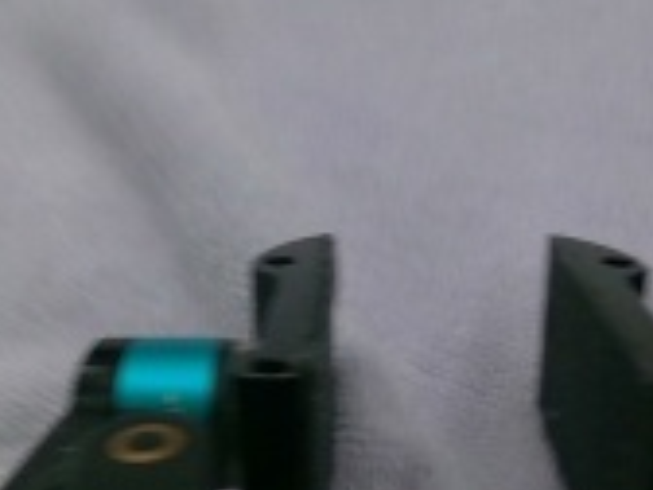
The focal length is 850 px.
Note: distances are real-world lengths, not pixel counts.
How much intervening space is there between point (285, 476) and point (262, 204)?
54mm

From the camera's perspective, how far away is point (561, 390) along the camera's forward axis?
0.314 feet

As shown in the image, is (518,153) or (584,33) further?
(584,33)

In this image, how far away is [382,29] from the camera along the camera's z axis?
0.159 meters

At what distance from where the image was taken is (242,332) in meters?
0.111

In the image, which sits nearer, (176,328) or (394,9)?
(176,328)

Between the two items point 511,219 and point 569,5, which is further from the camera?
point 569,5

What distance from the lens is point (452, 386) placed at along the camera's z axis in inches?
4.25

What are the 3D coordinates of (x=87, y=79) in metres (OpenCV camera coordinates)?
(-0.040, -0.028, 0.144)

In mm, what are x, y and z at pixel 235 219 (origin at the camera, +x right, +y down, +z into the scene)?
(-13, -4, 121)

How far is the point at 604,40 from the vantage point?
0.514 ft

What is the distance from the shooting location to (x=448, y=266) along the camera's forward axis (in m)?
0.120

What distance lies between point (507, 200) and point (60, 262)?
0.218 feet

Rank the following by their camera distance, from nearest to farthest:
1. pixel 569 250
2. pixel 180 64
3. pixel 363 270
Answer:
pixel 569 250 < pixel 363 270 < pixel 180 64

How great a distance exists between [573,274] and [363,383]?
0.029 m

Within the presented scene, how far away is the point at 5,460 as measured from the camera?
0.313ft

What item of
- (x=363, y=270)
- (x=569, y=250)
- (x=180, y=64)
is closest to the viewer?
(x=569, y=250)

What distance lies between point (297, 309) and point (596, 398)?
0.032 m

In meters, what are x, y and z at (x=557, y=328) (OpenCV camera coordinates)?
(0.027, 0.010, 0.097)

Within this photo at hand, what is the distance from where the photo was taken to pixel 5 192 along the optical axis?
0.412 feet

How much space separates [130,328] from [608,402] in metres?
0.061

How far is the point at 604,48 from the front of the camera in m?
0.155

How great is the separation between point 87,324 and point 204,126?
4.0cm
